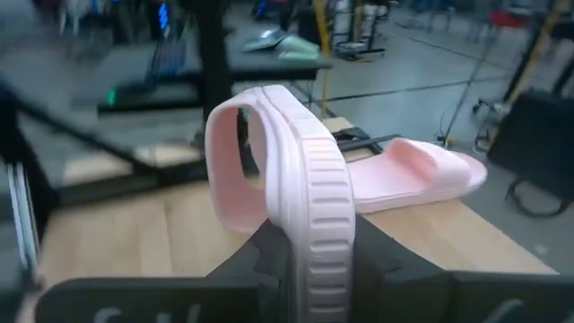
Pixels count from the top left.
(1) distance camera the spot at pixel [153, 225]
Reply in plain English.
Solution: The spot at pixel [153, 225] sits 54.0 centimetres from the camera.
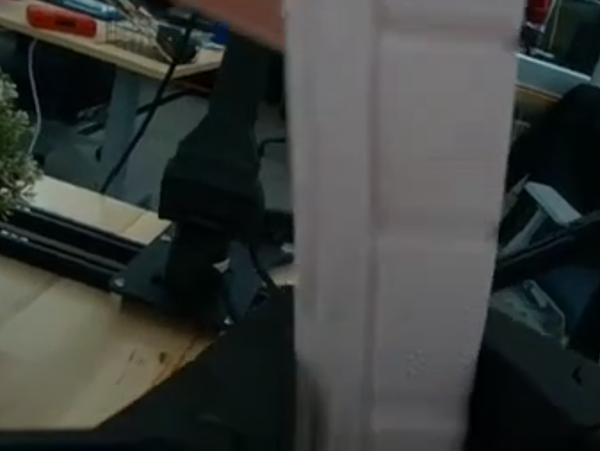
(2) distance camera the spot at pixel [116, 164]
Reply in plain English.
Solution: The spot at pixel [116, 164] sits 251.5 centimetres from the camera.
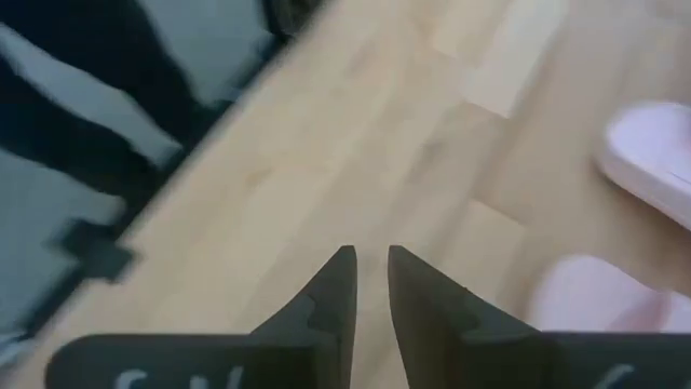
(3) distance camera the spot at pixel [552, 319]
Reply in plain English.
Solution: The spot at pixel [552, 319] sits 19.8 centimetres from the camera.
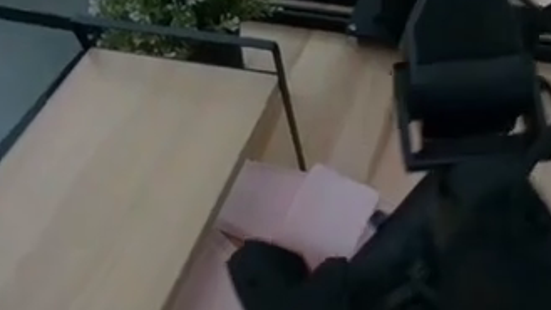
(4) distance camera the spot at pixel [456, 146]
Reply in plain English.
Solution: The spot at pixel [456, 146] sits 27.6 centimetres from the camera.
